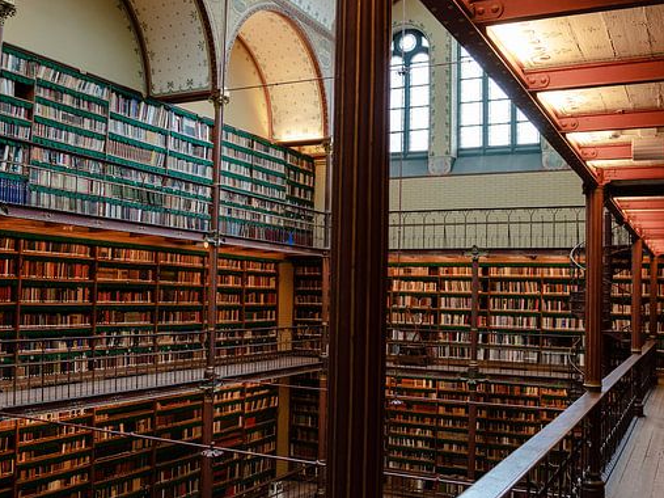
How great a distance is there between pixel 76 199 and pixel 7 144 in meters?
0.99

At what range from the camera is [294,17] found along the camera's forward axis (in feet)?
37.2

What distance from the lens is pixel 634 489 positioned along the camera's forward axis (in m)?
4.41

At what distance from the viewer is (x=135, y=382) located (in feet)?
26.1

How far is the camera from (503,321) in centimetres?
1148

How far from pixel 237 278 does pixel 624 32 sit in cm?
946

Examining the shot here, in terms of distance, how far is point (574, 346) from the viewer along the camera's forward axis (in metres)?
9.02

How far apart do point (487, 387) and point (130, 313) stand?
231 inches

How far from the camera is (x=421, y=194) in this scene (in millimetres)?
13193

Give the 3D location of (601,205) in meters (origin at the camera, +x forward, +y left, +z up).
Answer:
(5.06, -2.08, 0.34)

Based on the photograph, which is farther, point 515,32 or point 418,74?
point 418,74

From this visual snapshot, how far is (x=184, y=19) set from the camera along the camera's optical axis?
9.46 metres

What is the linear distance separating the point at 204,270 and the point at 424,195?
4.77 metres

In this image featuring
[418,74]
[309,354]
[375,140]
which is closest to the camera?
[375,140]

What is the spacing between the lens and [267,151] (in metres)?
12.4

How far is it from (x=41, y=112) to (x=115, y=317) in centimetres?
290

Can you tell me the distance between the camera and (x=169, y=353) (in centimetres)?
933

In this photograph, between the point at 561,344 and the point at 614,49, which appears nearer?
the point at 614,49

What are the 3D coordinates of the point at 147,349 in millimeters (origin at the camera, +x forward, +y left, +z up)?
(9707, 2672, -1452)

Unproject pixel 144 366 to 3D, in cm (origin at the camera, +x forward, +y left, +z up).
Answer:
(939, 262, -164)

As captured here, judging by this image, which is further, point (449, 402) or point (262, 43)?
point (262, 43)

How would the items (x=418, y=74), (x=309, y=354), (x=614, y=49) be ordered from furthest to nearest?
(x=418, y=74)
(x=309, y=354)
(x=614, y=49)

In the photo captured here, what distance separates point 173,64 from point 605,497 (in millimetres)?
8005
